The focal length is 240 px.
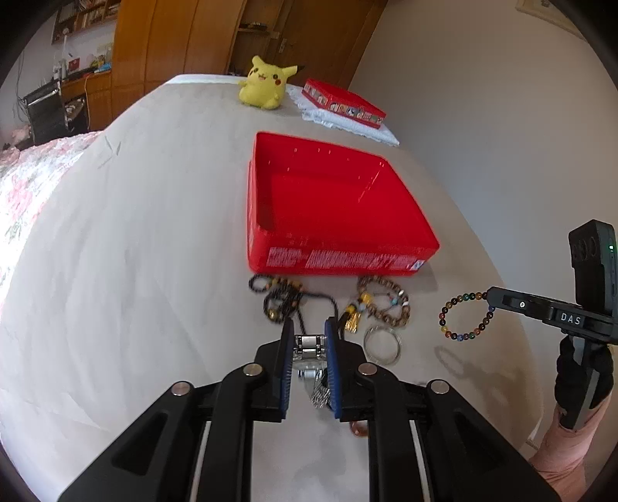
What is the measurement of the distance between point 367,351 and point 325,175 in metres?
0.32

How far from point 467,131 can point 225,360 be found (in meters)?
1.47

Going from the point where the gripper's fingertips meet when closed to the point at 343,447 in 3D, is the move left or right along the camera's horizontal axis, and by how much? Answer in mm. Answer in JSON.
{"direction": "right", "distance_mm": 32}

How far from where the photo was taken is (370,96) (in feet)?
5.87

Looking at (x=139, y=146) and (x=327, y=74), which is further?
(x=327, y=74)

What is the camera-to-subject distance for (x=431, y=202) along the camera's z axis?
20.82 inches

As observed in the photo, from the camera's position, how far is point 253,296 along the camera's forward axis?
0.24 metres

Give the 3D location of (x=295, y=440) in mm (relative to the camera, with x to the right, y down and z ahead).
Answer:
(-13, 158, 169)

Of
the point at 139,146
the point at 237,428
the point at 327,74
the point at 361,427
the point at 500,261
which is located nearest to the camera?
the point at 237,428

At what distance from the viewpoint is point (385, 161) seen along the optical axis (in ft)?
1.33

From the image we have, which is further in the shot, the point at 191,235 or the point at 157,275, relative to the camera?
the point at 191,235

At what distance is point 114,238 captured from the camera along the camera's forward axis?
220mm

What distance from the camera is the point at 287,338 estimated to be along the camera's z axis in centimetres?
9.7

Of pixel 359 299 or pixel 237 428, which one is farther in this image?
pixel 359 299

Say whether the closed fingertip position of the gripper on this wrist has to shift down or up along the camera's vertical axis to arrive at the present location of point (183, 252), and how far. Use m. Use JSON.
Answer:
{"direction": "up", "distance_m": 0.047}

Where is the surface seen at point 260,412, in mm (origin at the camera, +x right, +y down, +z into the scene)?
(-16, 47, 63)

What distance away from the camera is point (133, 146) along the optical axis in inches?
12.84

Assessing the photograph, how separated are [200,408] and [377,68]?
2.56m

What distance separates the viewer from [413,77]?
124.6 centimetres

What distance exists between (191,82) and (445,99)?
140.0 cm

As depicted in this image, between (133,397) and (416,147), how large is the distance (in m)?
1.75

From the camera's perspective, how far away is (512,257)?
2.602 ft

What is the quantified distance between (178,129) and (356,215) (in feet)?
1.36

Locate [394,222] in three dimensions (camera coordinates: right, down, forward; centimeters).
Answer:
(14.9, -7.1, 39.3)

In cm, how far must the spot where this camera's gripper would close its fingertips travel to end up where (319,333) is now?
12.0

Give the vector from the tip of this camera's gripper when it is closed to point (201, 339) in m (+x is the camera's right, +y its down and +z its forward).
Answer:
(-0.101, 0.038, 0.068)

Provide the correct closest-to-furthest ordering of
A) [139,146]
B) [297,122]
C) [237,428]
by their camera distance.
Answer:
1. [237,428]
2. [139,146]
3. [297,122]
